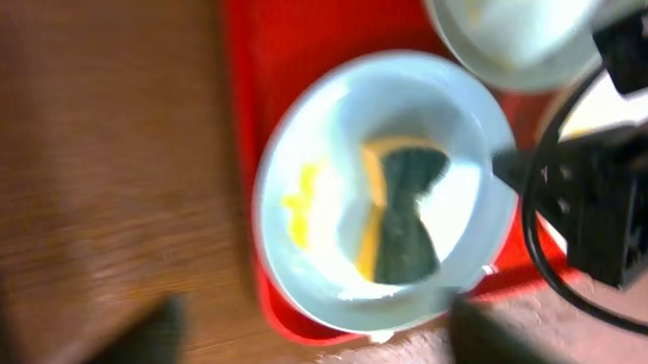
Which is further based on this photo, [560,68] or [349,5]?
[560,68]

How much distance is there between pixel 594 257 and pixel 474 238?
101 millimetres

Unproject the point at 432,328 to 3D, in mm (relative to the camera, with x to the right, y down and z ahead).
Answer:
(88, 118, 314)

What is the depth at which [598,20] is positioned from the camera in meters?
0.278

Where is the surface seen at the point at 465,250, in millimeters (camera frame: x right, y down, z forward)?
(107, 52, 296)

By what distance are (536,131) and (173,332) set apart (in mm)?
298

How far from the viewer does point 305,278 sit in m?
0.259

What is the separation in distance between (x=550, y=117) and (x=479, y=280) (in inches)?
5.39

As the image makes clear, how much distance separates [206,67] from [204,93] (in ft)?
0.047

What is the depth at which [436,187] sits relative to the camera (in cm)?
27.8

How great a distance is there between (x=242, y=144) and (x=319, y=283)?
0.108 meters

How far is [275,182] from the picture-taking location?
233mm

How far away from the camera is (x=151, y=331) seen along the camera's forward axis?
7.2 cm

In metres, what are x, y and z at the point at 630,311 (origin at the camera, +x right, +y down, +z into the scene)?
(0.309, 0.130, 0.395)

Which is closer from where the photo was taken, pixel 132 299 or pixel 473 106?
pixel 132 299

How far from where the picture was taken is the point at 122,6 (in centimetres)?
19.2

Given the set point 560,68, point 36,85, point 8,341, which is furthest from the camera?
point 560,68

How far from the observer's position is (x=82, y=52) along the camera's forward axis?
0.627ft

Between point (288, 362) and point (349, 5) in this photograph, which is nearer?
point (349, 5)

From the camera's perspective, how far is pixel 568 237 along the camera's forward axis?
0.693 feet

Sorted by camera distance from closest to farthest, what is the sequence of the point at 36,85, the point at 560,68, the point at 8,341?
the point at 36,85 < the point at 8,341 < the point at 560,68

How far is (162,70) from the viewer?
8.08 inches

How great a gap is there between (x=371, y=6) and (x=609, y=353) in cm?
42.2
